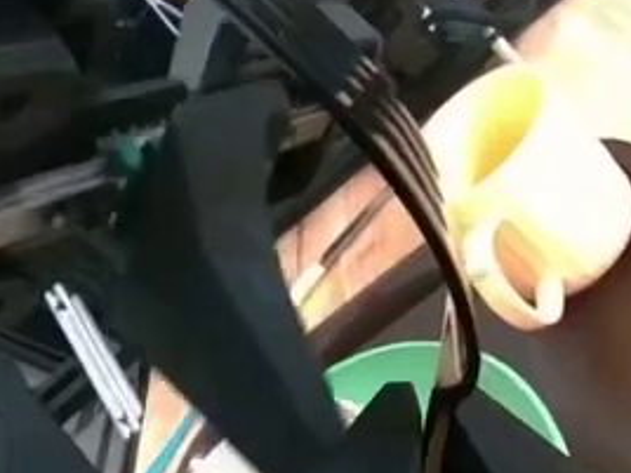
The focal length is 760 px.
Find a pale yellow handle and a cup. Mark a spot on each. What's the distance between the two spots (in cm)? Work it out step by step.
Pale yellow handle: at (526, 314), depth ≈ 33.0 cm
Cup: at (535, 187), depth ≈ 32.6 cm
Difference in the image plane ≈ 5.5 cm
Depth difference = 33.0 − 32.6 = 0.4 cm
Distance = √(difference in the image plane² + depth difference²) = √(5.5² + 0.4²) = 5.5 cm
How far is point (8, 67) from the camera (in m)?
0.12
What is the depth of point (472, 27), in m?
0.58
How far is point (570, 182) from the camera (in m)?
0.33
